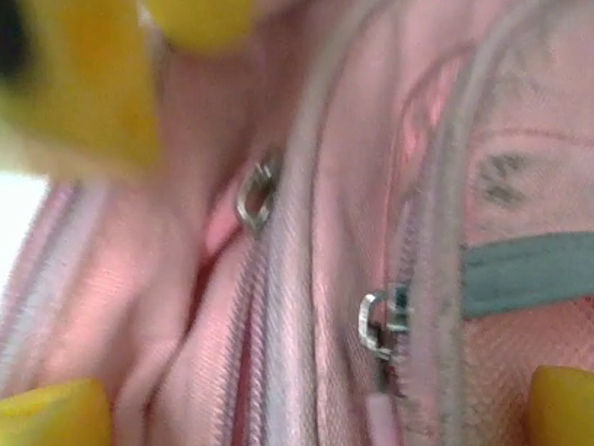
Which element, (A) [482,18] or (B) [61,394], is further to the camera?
(A) [482,18]

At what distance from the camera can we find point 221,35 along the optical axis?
0.108m

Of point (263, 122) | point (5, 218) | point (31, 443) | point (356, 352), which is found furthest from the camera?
point (5, 218)

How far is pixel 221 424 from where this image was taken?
9.3 cm

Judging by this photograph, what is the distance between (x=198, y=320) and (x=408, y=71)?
64mm

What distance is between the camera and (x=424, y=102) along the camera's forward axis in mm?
115

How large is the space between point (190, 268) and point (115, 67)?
0.051 meters

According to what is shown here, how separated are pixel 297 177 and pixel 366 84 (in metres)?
0.026

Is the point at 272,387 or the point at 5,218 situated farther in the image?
the point at 5,218

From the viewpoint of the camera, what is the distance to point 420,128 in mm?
113

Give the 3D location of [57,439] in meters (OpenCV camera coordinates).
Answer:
(-0.032, 0.029, 0.078)

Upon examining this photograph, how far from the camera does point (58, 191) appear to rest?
0.102 metres

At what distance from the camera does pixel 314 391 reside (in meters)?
0.090

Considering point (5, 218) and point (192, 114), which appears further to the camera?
point (5, 218)

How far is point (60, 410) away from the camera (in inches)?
3.17

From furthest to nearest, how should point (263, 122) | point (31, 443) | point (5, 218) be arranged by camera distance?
point (5, 218) > point (263, 122) > point (31, 443)

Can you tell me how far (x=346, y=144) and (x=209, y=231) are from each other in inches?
1.20

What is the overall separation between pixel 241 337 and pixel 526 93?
2.86 inches

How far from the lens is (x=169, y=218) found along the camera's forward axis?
105 mm

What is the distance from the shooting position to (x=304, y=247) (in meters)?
0.096

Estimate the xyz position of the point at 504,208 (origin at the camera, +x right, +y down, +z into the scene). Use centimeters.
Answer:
(3.8, -0.3, 10.3)

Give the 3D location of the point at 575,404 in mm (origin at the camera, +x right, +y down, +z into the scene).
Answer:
(38, 24, 78)
